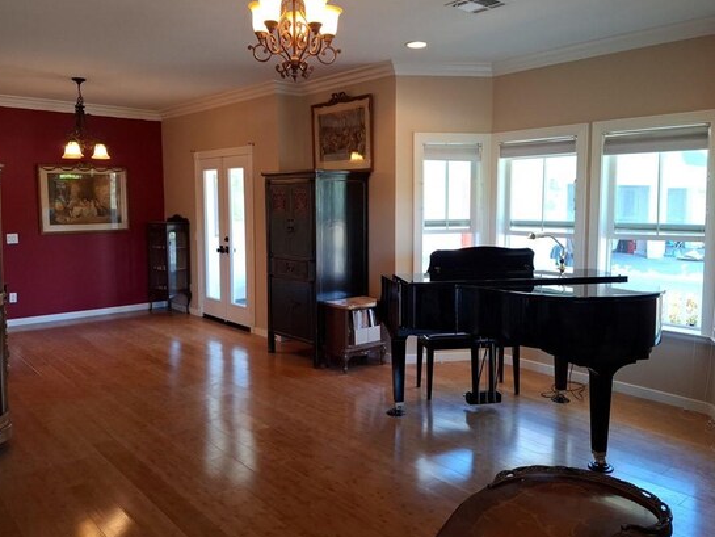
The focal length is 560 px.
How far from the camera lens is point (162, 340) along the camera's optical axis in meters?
6.05

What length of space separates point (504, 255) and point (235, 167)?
3656 mm

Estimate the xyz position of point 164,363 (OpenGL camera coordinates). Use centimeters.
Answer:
(-177, -86, -521)

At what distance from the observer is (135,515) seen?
272cm

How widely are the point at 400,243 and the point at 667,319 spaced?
2.23 meters

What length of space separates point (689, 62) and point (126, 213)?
6.51 metres

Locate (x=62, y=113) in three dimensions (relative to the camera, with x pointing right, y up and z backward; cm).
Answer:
(-358, 188, -683)

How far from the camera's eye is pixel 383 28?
3.85 metres

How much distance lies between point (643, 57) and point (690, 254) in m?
1.48

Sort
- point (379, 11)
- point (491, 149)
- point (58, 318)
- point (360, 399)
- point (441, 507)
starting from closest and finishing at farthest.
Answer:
point (441, 507) < point (379, 11) < point (360, 399) < point (491, 149) < point (58, 318)

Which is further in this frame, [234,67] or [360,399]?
[234,67]

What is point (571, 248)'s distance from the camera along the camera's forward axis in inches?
179

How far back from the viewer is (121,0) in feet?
11.0

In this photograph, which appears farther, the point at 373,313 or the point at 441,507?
the point at 373,313

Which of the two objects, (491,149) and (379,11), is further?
(491,149)

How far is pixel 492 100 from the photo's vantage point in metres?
4.96

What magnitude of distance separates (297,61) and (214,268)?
488cm

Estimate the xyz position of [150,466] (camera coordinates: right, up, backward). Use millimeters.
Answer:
(-1160, -1109, -3203)

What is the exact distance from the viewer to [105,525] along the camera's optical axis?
2.64 metres

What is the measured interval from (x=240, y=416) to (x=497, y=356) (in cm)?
202

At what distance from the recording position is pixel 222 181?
6.61 m

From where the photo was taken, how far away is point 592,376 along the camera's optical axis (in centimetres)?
292

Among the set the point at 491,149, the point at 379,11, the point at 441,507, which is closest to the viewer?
the point at 441,507
